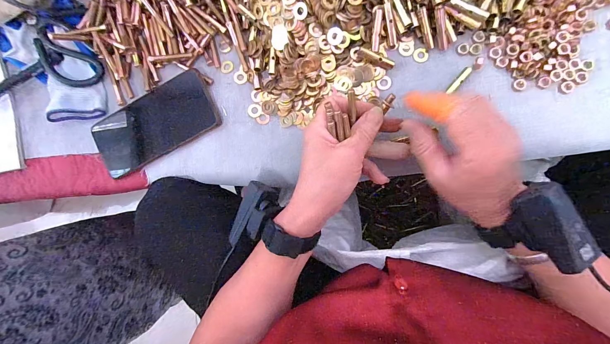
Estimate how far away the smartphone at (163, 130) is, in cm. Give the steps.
Edges: (100, 154), (210, 93)
Real span parallel to the image plane ≈ 16.1 cm
Apparent span = sqrt((210 - 100)^2 + (154 - 93)^2) = 126 px
Focal length ≈ 290 px
Depth = focal length * real span / apparent span = 290 * 16.1 / 126 = 37.1 cm
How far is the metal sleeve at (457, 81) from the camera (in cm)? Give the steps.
Edges: (471, 67), (447, 93)
Real span parallel to the image plane ≈ 3.9 cm
Apparent span = sqrt((471 - 447)^2 + (93 - 67)^2) = 35 px
Depth = focal length * real span / apparent span = 290 * 3.9 / 35 = 32.3 cm
